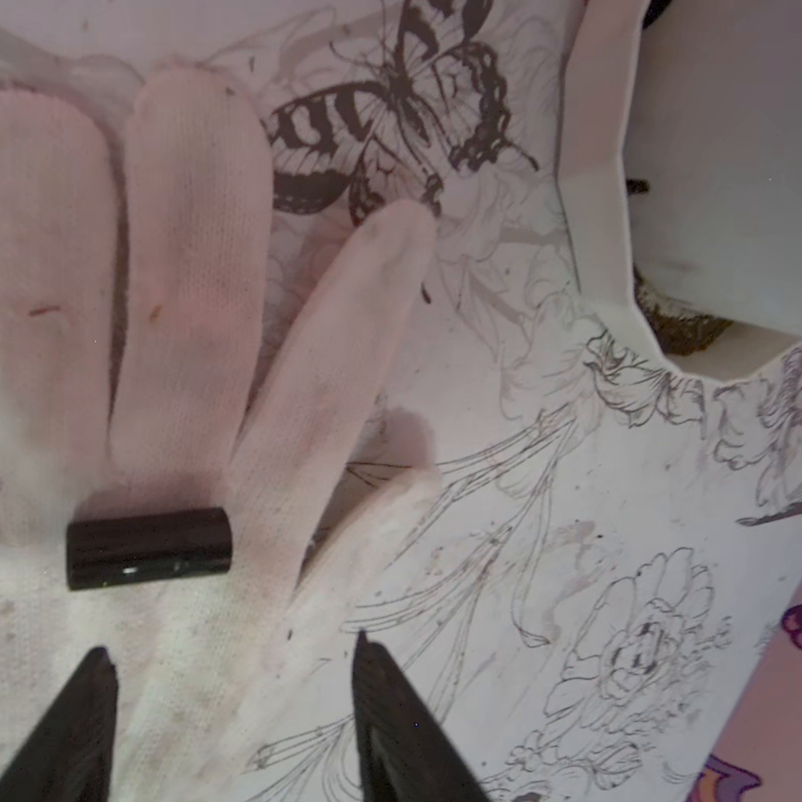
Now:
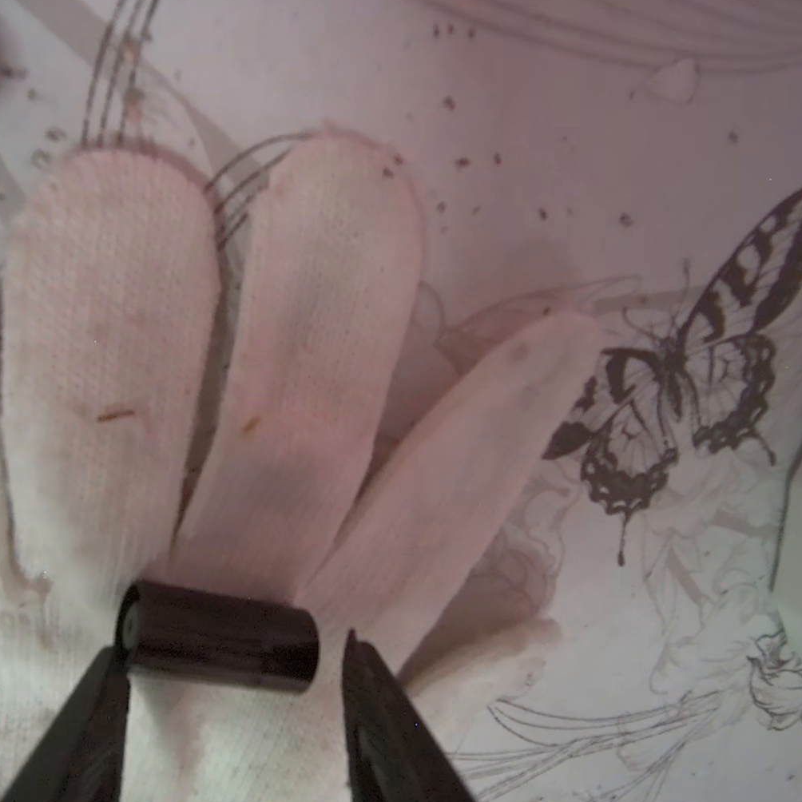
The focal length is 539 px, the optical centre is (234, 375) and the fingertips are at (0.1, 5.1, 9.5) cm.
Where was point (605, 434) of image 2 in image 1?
[361, 174]
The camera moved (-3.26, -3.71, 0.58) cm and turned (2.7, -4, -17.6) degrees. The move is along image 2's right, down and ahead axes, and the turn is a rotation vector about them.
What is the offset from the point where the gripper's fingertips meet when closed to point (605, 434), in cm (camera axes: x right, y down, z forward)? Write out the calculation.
In image 1: (361, 174)
Lens distortion: small, but non-square pixels can throw off triangulation
Depth: about 11.8 cm
Right of the camera = (x - centre x) * depth / focal length = (605 - 234) * 11.8 / 539 = 8.1 cm
Down from the camera = (y - centre y) * depth / focal length = (434 - 375) * 11.8 / 539 = 1.3 cm
Offset = (right, down, depth) - fingertips = (8.1, 1.3, 11.8) - (0.1, 5.1, 9.5) = (8.0, -3.8, 2.3) cm
Between the fingers? no
